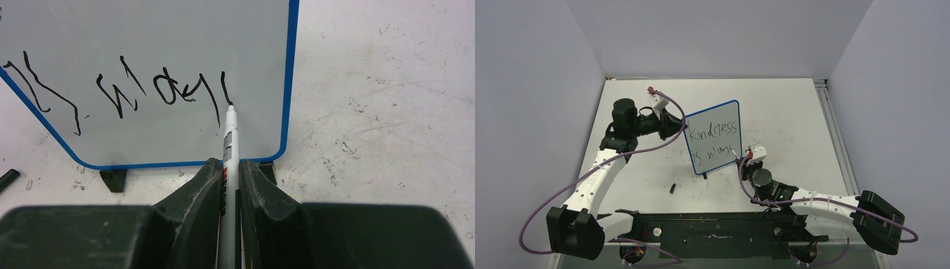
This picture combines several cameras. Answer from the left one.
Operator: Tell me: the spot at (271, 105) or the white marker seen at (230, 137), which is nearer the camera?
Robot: The white marker seen at (230, 137)
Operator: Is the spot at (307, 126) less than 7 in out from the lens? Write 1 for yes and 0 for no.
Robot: 0
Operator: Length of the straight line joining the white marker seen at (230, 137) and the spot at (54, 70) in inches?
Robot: 5.4 in
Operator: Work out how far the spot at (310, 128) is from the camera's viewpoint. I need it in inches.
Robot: 10.8 in
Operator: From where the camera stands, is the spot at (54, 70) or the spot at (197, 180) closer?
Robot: The spot at (197, 180)
